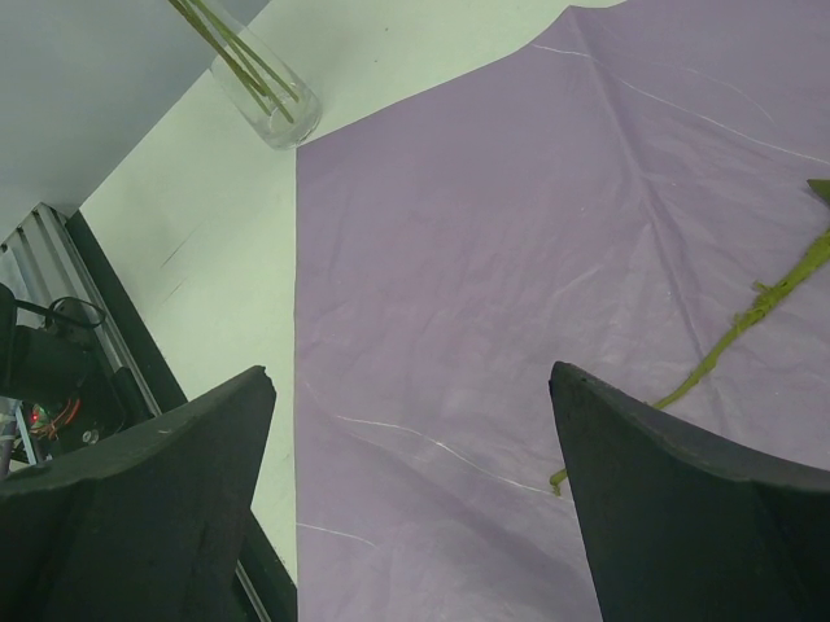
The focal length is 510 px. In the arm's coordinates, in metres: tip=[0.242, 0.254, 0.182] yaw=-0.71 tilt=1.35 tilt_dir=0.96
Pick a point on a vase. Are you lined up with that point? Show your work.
Vase: at (278, 103)
Going straight down, the gripper lands at: (531, 465)
Gap right in the picture ≈ -0.190 m
Gap up in the picture ≈ 0.330 m
Picture right, in the arm's axes = (cos(yaw), sin(yaw)) = (cos(-0.71), sin(-0.71)) = (0.758, -0.652)
Picture up, in the arm's axes = (-sin(yaw), cos(yaw)) = (0.652, 0.758)
Move = gap right · picture right + gap up · picture up = -0.190 · (0.758, -0.652) + 0.330 · (0.652, 0.758) = (0.071, 0.374) m
Target = tip + move = (0.242, 0.254) + (0.071, 0.374) = (0.313, 0.628) m
Distance to move = √(0.071² + 0.374²) = 0.381 m
Lined up (within 0.02 m)? 0.381 ≥ 0.02, so no
